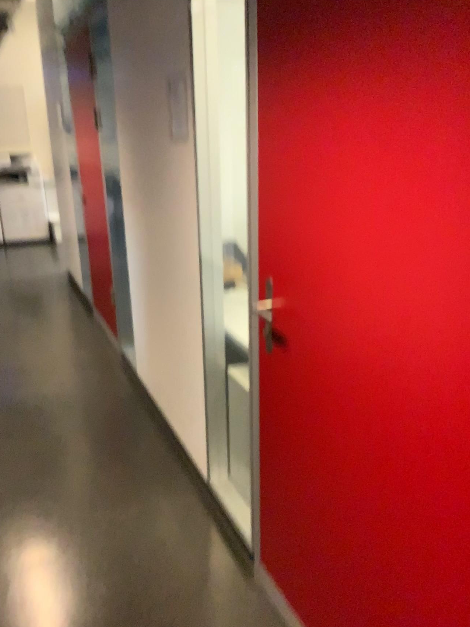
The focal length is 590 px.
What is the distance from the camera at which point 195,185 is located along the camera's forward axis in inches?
83.4

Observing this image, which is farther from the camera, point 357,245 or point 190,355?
point 190,355

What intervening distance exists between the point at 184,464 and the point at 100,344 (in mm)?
1669

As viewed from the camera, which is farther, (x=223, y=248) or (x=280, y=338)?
(x=223, y=248)

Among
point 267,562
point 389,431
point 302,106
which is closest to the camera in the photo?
point 389,431

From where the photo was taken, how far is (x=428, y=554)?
1.19m

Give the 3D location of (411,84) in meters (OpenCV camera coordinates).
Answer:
(0.31, -0.40, 1.02)

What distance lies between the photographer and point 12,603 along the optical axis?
1.96 meters

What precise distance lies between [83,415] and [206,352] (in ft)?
3.70

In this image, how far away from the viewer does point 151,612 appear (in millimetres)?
1913

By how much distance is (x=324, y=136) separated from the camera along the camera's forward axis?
1.30m

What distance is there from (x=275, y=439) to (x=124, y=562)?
2.56 ft

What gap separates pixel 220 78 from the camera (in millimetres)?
2032

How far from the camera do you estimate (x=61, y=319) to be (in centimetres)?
460

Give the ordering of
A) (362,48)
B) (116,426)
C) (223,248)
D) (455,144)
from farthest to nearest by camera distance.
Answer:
(116,426)
(223,248)
(362,48)
(455,144)

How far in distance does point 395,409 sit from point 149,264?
71.7 inches

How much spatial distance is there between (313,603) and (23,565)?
106 cm

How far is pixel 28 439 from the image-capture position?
9.60ft

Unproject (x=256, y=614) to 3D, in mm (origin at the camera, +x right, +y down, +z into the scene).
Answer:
(68, 975, 1899)

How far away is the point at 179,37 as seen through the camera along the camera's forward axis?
2.13m

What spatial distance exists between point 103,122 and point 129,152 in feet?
3.74

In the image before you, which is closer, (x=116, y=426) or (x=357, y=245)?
(x=357, y=245)

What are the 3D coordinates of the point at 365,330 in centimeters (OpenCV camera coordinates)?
(28, 4, 128)
